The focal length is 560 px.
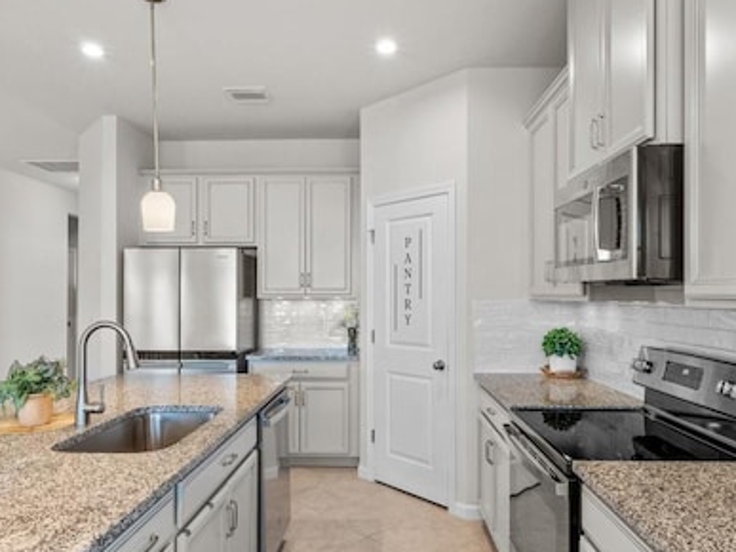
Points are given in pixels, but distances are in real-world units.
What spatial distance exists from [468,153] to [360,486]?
237 cm

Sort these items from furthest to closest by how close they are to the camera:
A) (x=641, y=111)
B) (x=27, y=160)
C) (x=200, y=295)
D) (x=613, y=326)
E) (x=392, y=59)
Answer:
(x=27, y=160) → (x=200, y=295) → (x=392, y=59) → (x=613, y=326) → (x=641, y=111)

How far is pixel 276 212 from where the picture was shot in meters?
4.65

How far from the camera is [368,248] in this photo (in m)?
4.05

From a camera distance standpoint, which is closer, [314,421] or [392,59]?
[392,59]

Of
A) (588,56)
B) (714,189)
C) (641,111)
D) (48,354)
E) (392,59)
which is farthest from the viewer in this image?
(48,354)

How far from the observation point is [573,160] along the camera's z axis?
234 centimetres

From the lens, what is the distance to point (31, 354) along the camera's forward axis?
6623mm

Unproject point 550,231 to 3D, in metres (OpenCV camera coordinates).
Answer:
(0.95, -0.23, 2.92)

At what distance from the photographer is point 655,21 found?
65.6 inches

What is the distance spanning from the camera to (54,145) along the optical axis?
5168 millimetres

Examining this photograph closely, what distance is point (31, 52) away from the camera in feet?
10.7

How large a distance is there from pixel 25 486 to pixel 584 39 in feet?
7.74

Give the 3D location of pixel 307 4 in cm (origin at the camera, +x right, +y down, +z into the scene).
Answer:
(-29, -130, 274)

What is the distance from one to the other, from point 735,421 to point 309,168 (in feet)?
11.9

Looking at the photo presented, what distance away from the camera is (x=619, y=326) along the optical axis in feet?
9.02

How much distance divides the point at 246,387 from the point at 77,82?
2.43 meters

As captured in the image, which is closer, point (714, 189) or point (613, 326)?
point (714, 189)

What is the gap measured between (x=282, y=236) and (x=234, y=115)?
1007 mm

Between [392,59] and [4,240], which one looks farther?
[4,240]

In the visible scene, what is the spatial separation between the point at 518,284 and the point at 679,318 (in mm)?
1271

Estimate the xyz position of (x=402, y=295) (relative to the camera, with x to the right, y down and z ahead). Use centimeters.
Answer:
(23, 14, 379)

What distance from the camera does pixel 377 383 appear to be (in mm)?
3929
